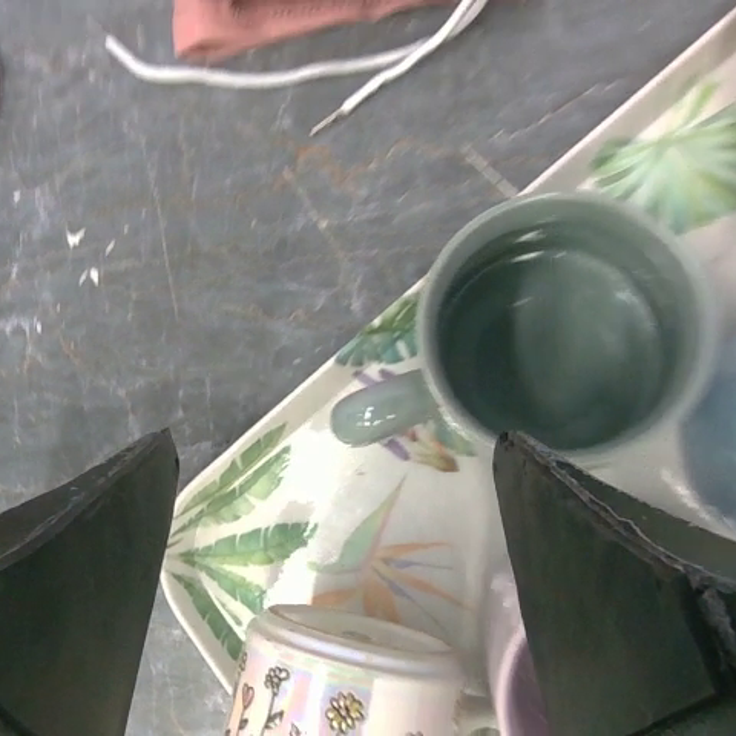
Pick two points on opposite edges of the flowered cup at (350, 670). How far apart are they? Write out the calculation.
Actual span ≈ 7.9 cm
Edge pixels: (238, 670), (460, 670)
Span in pixels = 460 - 238 = 222 px
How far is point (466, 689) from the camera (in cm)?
28.7
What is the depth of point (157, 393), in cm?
33.9
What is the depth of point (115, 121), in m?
0.357
